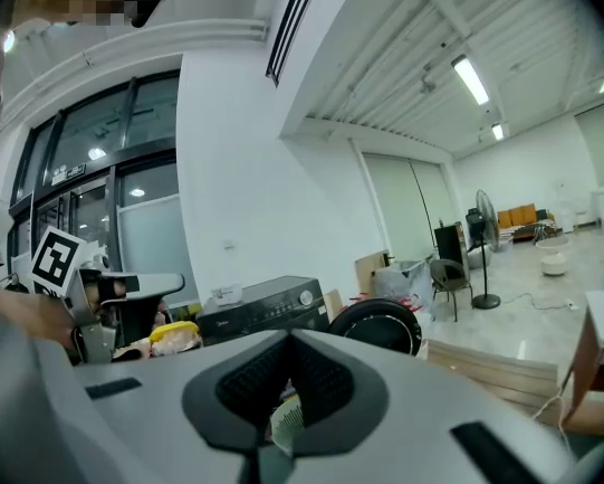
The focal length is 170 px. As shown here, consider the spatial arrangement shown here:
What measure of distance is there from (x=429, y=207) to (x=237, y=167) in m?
3.656

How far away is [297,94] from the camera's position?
1.256m

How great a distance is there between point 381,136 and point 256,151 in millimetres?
2196

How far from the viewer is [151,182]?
1.532m

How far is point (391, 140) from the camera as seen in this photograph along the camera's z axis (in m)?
2.643

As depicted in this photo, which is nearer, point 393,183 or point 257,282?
point 257,282

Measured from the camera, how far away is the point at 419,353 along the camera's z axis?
0.961m

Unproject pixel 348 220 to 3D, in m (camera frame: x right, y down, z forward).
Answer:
(0.568, -0.257, 2.010)

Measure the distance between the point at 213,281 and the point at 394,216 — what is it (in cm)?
268.9

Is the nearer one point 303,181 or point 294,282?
point 294,282

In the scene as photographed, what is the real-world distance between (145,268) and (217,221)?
1024 mm

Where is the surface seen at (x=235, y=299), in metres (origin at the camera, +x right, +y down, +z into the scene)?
(-0.296, 0.254, 0.690)

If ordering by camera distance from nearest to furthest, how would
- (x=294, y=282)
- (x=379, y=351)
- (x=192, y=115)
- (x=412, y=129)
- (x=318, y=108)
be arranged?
(x=379, y=351)
(x=294, y=282)
(x=192, y=115)
(x=318, y=108)
(x=412, y=129)

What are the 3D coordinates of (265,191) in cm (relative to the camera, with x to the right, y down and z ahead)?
(-37.1, -51.5, 165.3)

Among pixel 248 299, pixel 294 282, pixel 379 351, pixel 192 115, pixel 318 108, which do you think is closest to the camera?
pixel 379 351

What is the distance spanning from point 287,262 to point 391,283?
1.159 metres

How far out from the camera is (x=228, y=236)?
146.4 cm

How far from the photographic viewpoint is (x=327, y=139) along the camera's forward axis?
207.0 centimetres

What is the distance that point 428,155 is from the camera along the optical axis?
3297 mm

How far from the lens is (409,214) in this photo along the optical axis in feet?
8.995

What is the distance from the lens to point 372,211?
7.227 ft

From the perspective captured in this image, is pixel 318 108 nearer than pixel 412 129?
Yes

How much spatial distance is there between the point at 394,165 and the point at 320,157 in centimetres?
174.4
